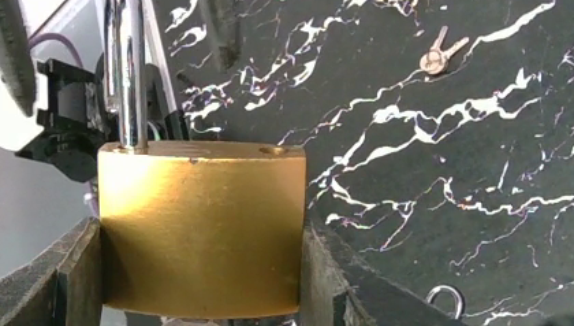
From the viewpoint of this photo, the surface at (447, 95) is 42 centimeters away.
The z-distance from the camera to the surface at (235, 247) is 14 centimeters.
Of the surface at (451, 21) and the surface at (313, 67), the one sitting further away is the surface at (313, 67).
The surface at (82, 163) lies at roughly 50 centimeters from the camera.
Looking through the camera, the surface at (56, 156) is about 49 centimeters away.
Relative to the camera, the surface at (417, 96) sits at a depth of 43 centimeters.
